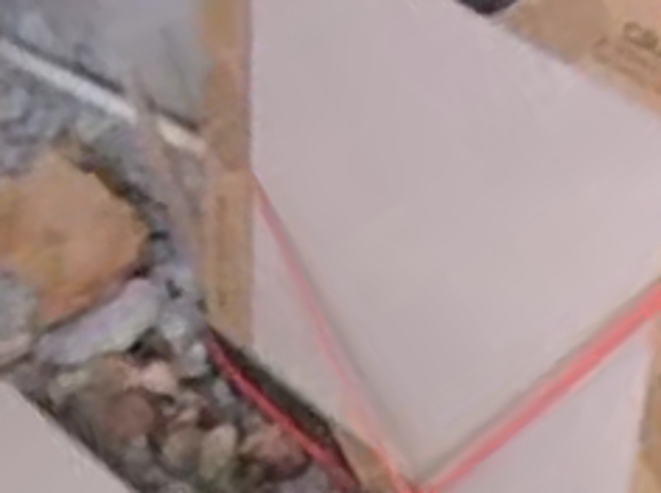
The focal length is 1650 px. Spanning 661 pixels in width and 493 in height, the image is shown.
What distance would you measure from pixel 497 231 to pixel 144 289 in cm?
56.5

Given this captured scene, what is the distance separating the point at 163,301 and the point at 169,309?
0.034ft

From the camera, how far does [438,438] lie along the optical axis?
4.529 feet

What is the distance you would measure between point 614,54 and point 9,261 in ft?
2.929

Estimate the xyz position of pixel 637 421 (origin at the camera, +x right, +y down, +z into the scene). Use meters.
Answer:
(0.218, 0.125, 1.160)

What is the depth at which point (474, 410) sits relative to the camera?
1.345 metres

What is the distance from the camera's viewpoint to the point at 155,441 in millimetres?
1559

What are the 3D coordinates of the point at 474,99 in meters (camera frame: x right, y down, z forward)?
(0.102, -0.104, 1.162)

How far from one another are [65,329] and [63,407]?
0.293ft

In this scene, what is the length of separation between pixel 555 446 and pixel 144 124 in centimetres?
71.4

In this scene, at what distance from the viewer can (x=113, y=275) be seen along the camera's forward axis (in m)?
1.714

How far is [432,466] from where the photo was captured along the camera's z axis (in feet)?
4.599

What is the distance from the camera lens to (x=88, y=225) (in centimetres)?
175.0

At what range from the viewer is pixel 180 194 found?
1.780 metres

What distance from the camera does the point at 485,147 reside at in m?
1.192

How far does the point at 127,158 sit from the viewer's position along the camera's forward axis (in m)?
1.780

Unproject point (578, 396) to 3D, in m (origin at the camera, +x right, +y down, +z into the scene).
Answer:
(0.176, 0.106, 1.162)
